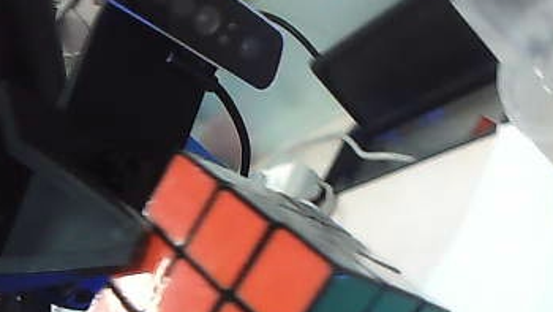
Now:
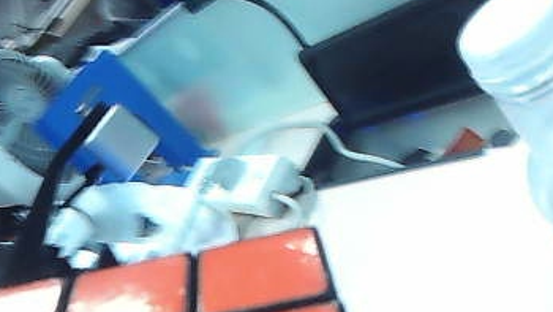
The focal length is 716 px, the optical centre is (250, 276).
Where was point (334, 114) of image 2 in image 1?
[353, 124]
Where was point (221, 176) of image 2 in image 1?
hidden
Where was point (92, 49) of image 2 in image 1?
hidden
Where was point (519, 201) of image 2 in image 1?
[530, 169]
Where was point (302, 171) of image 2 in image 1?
[323, 179]
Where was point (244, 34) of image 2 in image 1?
hidden
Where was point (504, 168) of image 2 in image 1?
[516, 141]
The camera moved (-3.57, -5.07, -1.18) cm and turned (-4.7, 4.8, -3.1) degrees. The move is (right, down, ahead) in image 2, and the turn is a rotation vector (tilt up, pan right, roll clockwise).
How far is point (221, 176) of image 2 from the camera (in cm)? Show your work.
In image 1: hidden, so can't triangulate
Estimated depth ≈ 76.1 cm
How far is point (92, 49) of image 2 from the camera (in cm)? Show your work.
In image 1: hidden, so can't triangulate
Estimated depth ≈ 124.8 cm
